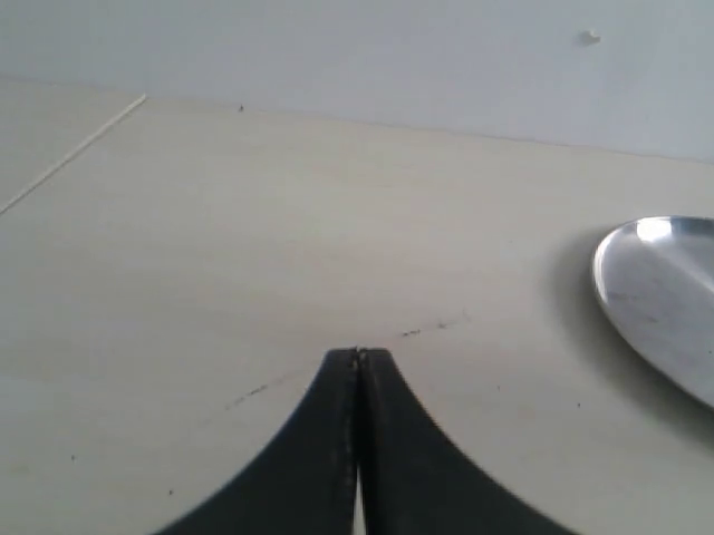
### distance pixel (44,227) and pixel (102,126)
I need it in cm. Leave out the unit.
20.7

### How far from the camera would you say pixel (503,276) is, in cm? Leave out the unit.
44.2

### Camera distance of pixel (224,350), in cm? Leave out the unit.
36.2

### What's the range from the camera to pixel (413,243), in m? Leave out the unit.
0.476

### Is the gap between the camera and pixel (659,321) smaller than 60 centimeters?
yes

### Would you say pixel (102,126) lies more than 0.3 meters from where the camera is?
yes

